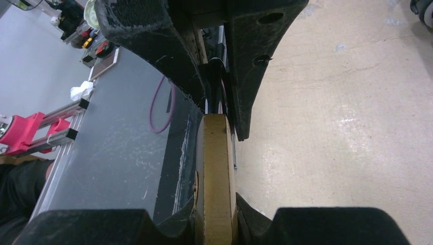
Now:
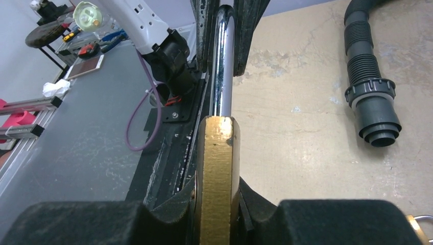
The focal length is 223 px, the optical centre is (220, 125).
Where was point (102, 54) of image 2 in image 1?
[117, 48]
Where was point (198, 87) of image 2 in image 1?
[217, 53]
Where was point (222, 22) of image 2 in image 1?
moved
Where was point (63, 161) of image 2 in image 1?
[97, 159]
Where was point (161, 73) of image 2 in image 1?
moved
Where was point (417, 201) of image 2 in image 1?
out of view
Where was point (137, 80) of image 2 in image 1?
hidden
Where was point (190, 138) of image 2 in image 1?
hidden
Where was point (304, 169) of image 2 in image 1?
[366, 117]
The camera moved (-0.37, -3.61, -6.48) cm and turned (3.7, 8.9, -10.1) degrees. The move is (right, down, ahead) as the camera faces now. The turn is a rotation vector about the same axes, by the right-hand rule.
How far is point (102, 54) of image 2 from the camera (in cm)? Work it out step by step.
Match in image 1: (117, 48)
Lens distortion: small
Without the rotation = (117, 48) rotated by (-3.7, -8.9, 10.1) degrees = (90, 37)
Shift in y = 37 - 54 = -17 px
Pixels from centre = 37 - 125 = -88 px
Depth = (focal length · move down - pixels from centre · move ahead) / shift = (223 · (-3.61) - (-88) · (-6.48)) / (-17) = (-805.03 - 570.24) / (-17) = -1375.27 / (-17) = 80.9 cm
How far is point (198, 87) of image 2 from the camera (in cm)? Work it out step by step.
Match in image 1: (217, 53)
Lens distortion: small
Without the rotation = (217, 53) rotated by (-3.7, -8.9, 10.1) degrees = (194, 65)
Shift in y = 65 - 87 = -22 px
Pixels from centre = 65 - 125 = -60 px
Depth = (focal length · move down - pixels from centre · move ahead) / shift = (223 · (-3.61) - (-60) · (-6.48)) / (-22) = (-805.03 - 388.8) / (-22) = -1193.83 / (-22) = 54.3 cm
